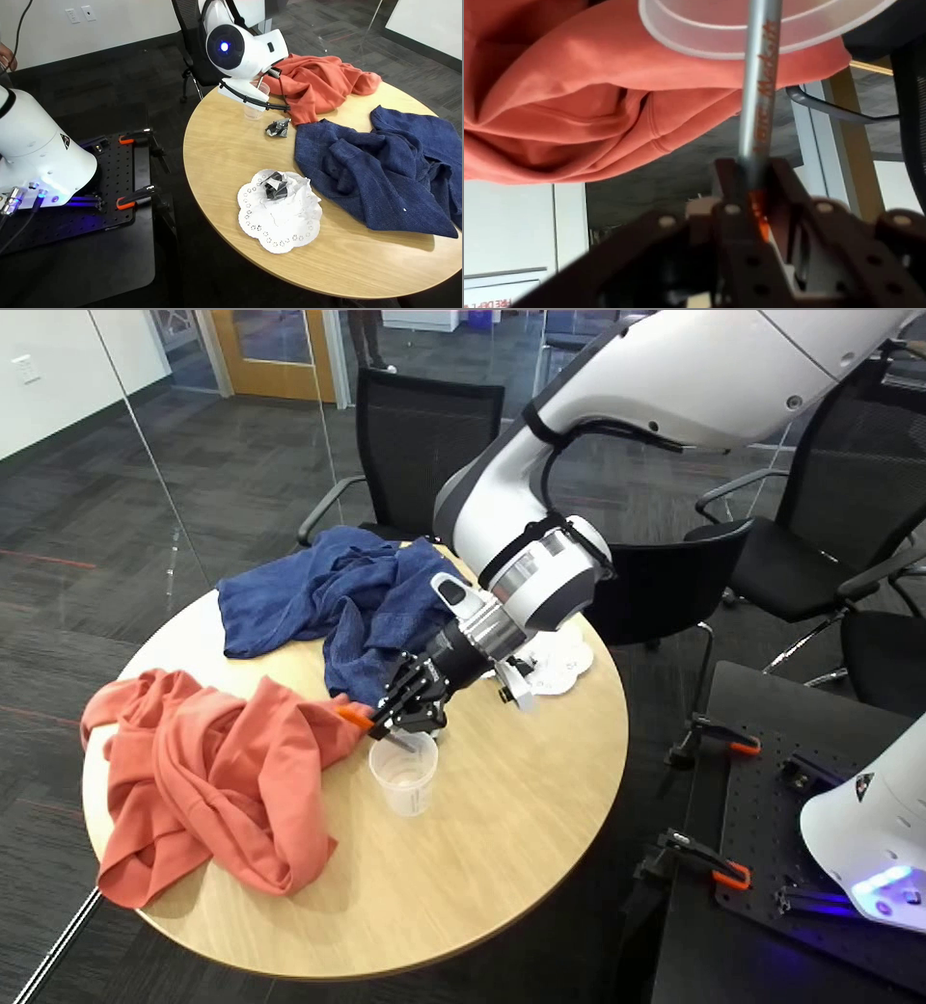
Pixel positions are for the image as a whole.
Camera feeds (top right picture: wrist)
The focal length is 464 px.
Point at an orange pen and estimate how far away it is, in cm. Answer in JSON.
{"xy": [763, 55], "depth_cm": 14.9}
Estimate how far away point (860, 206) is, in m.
1.456
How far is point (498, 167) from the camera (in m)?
0.394
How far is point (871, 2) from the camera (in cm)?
16.9
